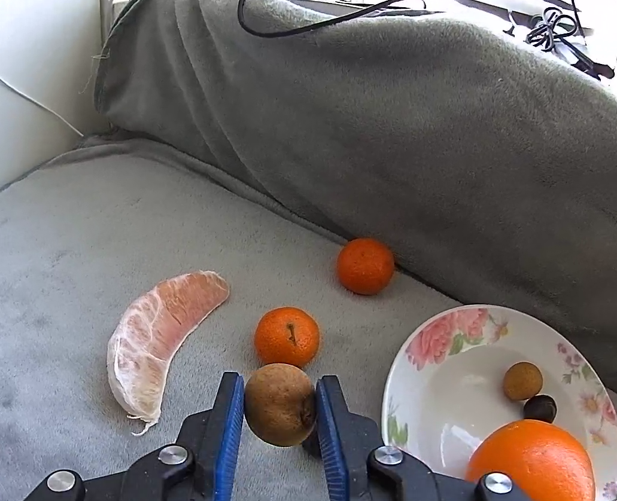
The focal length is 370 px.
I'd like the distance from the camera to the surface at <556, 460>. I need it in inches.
4 inches.
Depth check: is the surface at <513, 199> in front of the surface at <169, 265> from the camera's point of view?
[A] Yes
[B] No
[A]
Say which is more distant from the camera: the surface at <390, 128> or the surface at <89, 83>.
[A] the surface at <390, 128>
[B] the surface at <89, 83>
[B]
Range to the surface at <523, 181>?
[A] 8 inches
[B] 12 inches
[A]
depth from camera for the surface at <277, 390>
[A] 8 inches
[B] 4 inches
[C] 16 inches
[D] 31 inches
[B]
